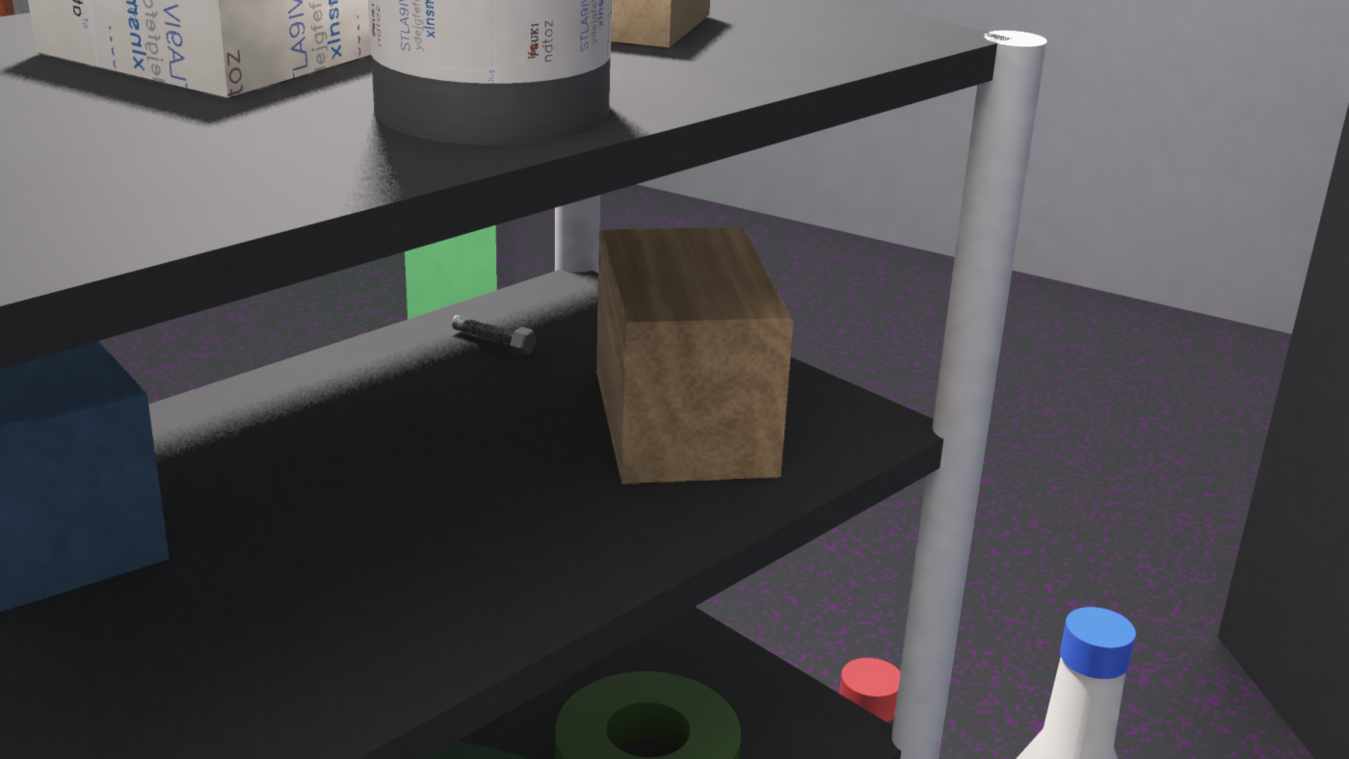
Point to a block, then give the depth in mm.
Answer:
(691, 355), 476 mm

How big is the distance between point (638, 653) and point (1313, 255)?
171.2 centimetres

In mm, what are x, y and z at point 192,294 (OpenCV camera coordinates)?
(-94, -17, 292)

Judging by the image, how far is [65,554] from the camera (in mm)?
423

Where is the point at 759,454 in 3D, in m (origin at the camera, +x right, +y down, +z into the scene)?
(0.028, 0.025, 0.496)

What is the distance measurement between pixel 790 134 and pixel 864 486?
0.14 metres

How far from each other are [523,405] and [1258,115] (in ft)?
10.25

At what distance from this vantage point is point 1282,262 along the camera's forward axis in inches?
133.65

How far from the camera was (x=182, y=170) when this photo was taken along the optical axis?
0.33 meters

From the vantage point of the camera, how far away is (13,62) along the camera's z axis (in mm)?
405

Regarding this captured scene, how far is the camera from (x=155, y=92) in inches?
15.15

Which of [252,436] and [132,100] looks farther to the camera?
[252,436]

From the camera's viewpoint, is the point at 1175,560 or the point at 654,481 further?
the point at 1175,560

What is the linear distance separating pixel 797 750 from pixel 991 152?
0.825 feet

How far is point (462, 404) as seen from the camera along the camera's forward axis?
541mm

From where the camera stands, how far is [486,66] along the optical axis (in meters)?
0.35

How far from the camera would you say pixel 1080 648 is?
2.151 ft

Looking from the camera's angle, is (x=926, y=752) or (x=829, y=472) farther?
(x=926, y=752)
